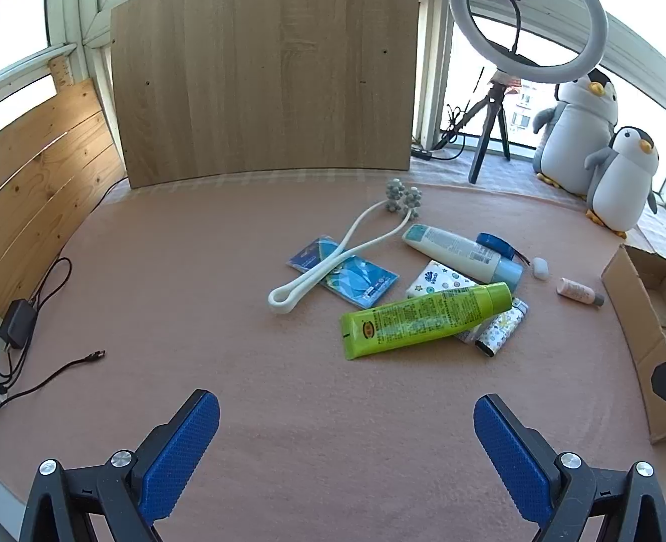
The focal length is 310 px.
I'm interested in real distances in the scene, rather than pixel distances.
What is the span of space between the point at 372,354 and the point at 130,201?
53.7cm

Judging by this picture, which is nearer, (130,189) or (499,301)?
(499,301)

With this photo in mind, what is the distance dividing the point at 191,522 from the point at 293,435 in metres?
0.116

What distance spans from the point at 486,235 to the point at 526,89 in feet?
1.535

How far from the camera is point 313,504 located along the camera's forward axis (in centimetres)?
17.5

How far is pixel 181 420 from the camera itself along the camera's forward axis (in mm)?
77

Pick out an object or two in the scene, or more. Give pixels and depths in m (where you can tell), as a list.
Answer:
- green tube (426, 319): 0.258 m
- blue tin (493, 243): 0.316 m
- patterned tissue pack (438, 281): 0.285 m
- pink-covered counter (196, 286): 0.331 m
- white massager (341, 256): 0.331 m
- cardboard box (646, 301)

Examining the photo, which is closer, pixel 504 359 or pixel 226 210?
pixel 504 359

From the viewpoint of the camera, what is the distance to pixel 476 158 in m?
0.472

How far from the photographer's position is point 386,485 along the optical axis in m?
0.183

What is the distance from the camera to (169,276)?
346 millimetres

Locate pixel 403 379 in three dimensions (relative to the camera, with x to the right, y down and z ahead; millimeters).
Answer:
(60, 91, 246)

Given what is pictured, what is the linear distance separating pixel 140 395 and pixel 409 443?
247 mm

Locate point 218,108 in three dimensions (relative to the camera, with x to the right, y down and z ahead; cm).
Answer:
(-19.9, -28.3, 45.4)

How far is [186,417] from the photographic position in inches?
3.13

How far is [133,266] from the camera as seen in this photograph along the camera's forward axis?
0.363 m

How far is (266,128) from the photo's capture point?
0.477 metres

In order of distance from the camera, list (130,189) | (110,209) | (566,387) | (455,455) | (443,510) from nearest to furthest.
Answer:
(443,510)
(455,455)
(566,387)
(110,209)
(130,189)
